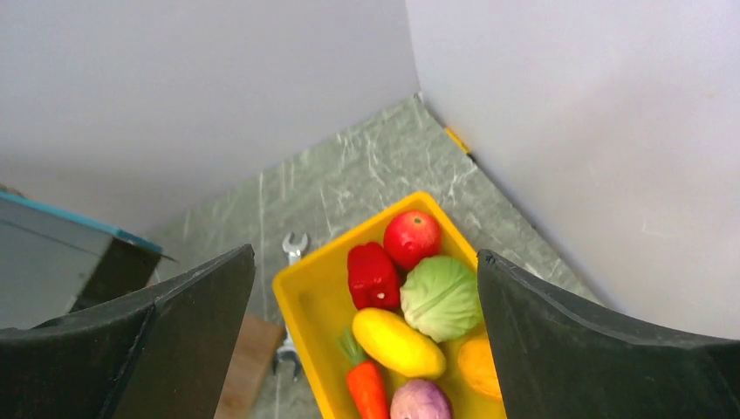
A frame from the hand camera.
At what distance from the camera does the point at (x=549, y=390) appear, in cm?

8.5 cm

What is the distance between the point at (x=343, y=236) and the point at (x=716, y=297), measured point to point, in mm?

393 mm

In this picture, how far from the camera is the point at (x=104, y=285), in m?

0.245 m

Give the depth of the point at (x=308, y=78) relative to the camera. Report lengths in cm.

61.8 cm

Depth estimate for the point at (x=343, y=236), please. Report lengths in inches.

20.6 in

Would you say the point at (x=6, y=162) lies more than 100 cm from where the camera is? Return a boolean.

false

